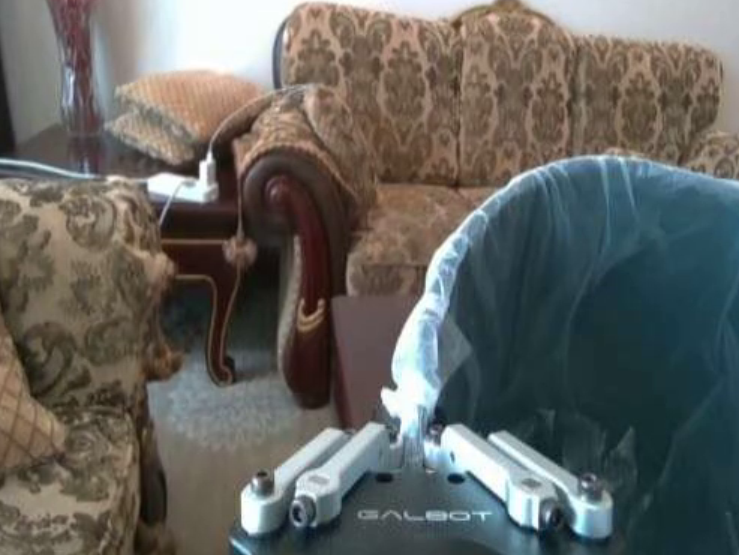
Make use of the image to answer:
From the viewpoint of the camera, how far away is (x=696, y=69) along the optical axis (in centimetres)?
218.1

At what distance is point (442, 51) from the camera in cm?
202.5

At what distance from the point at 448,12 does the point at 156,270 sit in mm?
1766

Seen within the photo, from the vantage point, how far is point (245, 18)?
213.0 centimetres

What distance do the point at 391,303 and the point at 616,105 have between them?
5.235 ft

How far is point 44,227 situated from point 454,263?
0.921 m

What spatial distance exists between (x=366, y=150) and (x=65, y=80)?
1.236 m

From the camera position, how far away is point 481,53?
2050 mm

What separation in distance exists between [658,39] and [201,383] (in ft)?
8.164

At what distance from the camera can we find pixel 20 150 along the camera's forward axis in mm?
1863

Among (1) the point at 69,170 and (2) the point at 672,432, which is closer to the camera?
(2) the point at 672,432

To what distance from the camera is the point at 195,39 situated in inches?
83.61

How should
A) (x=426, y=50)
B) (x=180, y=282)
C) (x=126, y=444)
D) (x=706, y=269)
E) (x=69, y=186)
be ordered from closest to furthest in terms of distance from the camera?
(x=706, y=269), (x=126, y=444), (x=69, y=186), (x=180, y=282), (x=426, y=50)

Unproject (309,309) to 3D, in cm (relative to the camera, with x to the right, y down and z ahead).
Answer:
(-18.8, 7.6, 155.6)

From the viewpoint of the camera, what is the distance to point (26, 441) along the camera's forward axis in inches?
29.25

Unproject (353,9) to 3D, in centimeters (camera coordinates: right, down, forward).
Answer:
(-6.5, -81.5, 195.7)

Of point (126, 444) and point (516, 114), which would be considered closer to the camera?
point (126, 444)

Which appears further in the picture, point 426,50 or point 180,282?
point 426,50

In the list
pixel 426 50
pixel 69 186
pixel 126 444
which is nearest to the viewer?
pixel 126 444

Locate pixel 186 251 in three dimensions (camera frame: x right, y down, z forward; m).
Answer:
(-0.571, -0.062, 1.544)

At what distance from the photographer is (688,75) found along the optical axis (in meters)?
2.176

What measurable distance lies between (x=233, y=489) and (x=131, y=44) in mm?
1531

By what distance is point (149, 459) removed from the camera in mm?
1093
